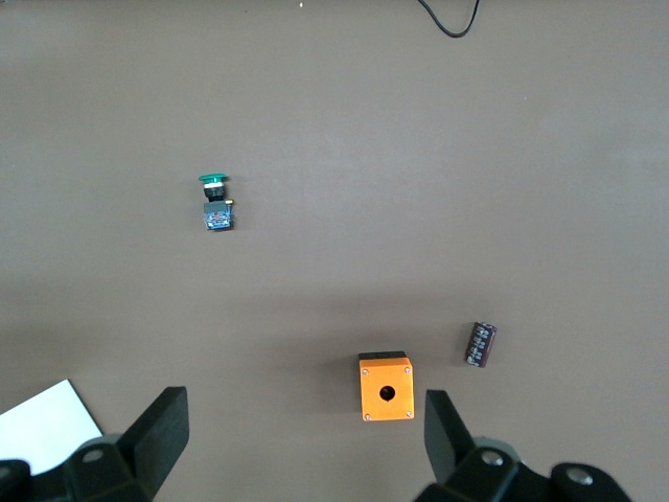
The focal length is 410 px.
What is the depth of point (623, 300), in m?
0.61
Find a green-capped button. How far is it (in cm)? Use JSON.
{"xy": [214, 202], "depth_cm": 57.6}
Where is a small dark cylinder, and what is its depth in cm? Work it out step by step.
Location: (480, 344)
Endpoints: (473, 365), (486, 324)
Size in the image = √((486 − 473)² + (365 − 324)²) = 43 px
Physical size ≈ 6.3 cm
Distance from the camera = focal length × physical size / size in the image = 410 × 6.3 / 43 = 60.1 cm
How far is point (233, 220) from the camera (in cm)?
60.5
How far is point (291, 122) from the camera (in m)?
0.59
